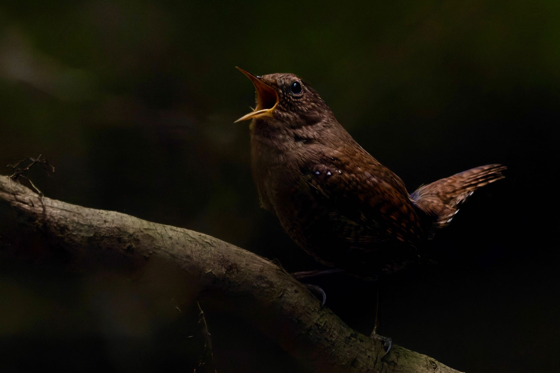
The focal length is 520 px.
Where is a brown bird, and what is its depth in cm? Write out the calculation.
Pixel: (343, 186)
Endpoints: (238, 67), (422, 242)
Span in the image = √((422 - 238)² + (242 - 67)²) = 254 px
Physical span ≈ 6.8 cm
Depth = focal length × physical span / span in the image = 520 × 6.8 / 254 = 13.9 cm
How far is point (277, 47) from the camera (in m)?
0.138
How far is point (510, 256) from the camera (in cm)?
16.7
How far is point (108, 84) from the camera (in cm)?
12.0
